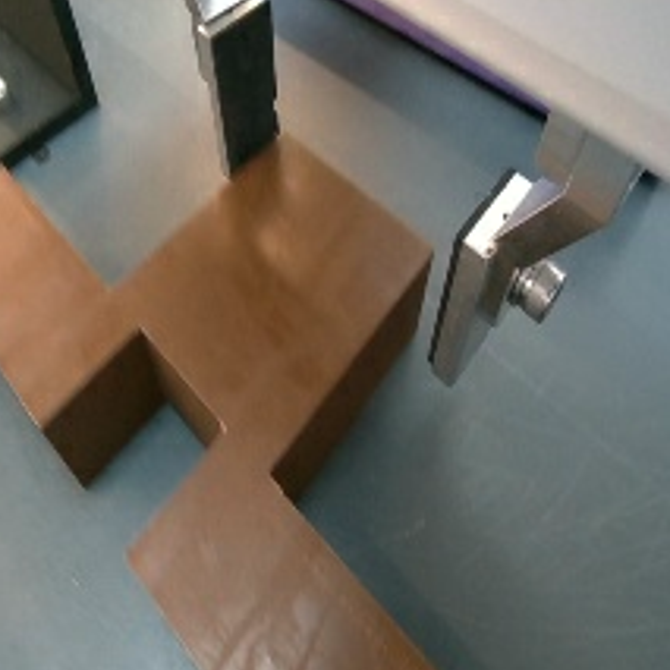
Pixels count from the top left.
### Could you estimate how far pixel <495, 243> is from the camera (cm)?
11.0

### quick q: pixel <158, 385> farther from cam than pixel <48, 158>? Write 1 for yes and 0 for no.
0

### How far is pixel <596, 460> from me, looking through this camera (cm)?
14.9

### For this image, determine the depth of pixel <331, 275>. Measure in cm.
13.7

